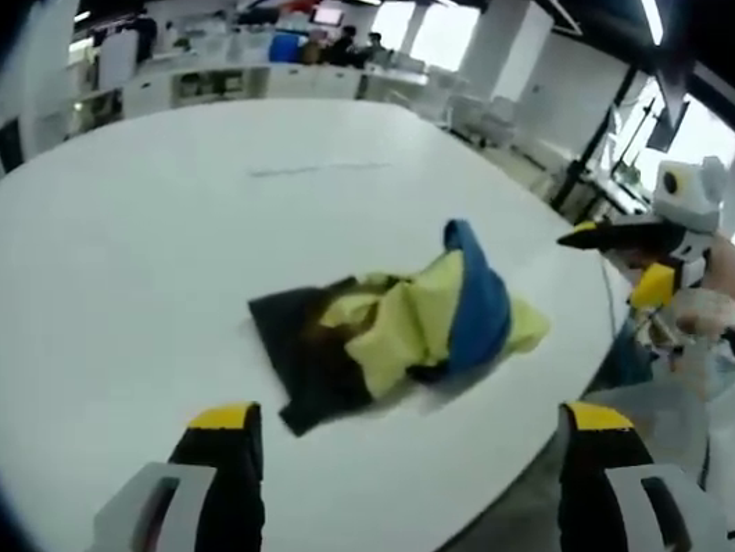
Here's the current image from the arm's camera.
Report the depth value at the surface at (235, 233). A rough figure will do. ~37 centimetres
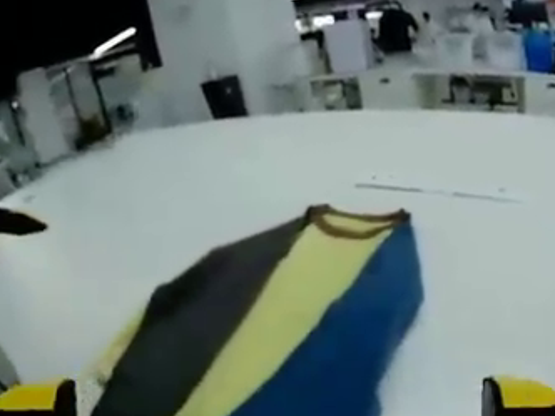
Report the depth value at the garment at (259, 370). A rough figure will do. ~28 centimetres
